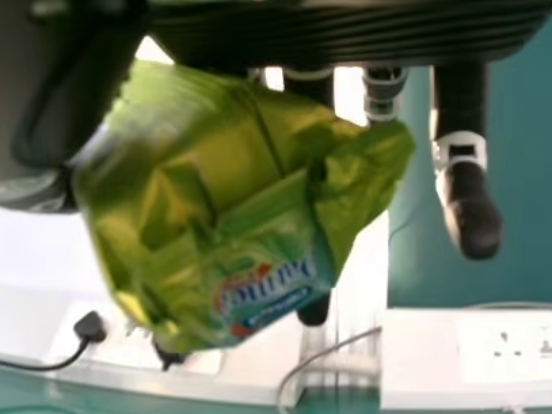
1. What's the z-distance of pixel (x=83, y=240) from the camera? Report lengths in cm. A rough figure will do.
68 centimetres
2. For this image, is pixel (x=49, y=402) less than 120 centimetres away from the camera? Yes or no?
yes
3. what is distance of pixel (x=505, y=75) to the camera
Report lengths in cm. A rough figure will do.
58 centimetres
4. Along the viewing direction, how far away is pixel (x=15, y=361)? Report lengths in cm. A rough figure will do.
58 centimetres
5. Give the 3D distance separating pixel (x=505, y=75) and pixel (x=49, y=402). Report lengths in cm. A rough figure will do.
65 centimetres
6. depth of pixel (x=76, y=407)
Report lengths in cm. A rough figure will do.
49 centimetres
